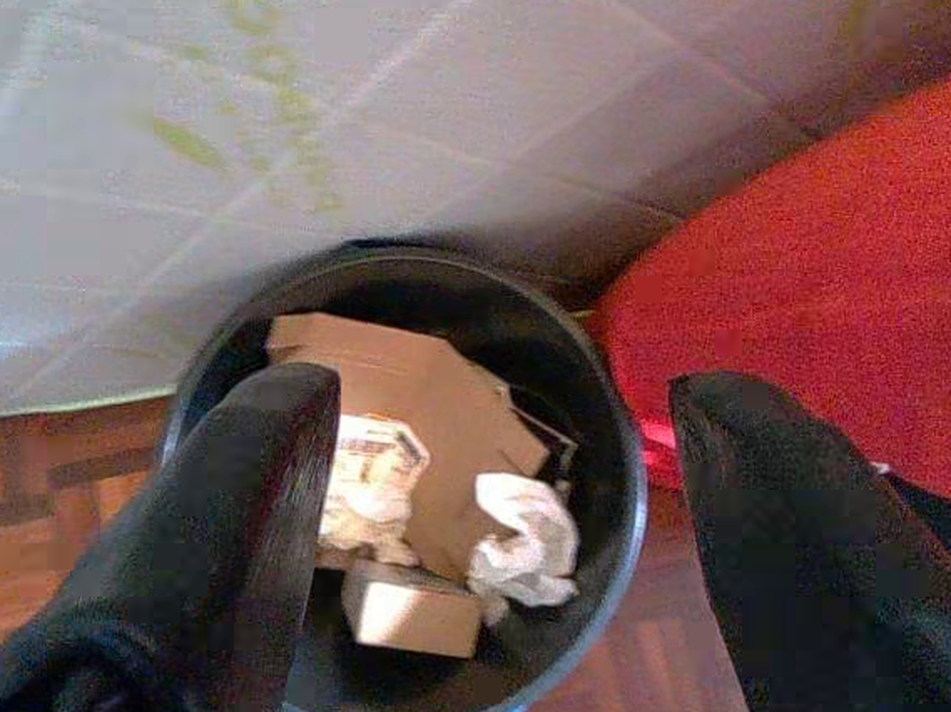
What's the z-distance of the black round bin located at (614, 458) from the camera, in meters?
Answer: About 0.432 m.
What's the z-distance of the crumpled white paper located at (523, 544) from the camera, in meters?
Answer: About 0.450 m.
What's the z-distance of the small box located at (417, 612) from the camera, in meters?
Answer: About 0.457 m.
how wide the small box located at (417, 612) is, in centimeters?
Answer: It's about 5.9 cm across.
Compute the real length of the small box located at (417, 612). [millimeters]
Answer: close to 103 mm
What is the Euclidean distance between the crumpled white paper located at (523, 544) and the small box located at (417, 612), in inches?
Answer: I get 3.4 in.
